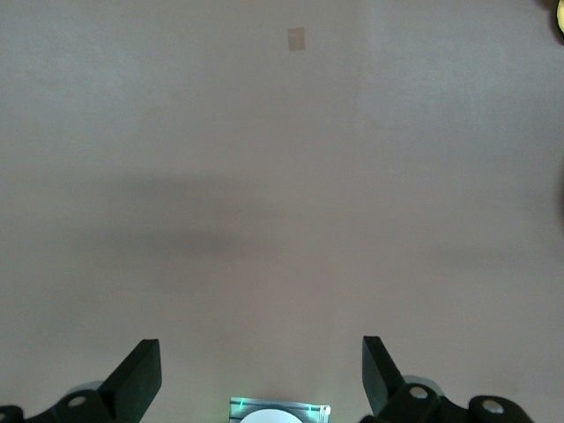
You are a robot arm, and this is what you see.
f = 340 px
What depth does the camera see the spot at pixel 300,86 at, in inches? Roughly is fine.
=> roughly 20 inches
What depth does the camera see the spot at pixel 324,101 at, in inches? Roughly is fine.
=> roughly 20 inches
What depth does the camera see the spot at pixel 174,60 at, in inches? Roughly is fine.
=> roughly 20 inches
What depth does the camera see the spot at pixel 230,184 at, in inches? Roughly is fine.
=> roughly 21 inches
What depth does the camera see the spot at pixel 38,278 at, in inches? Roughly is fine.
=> roughly 24 inches
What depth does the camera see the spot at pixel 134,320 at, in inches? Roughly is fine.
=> roughly 25 inches
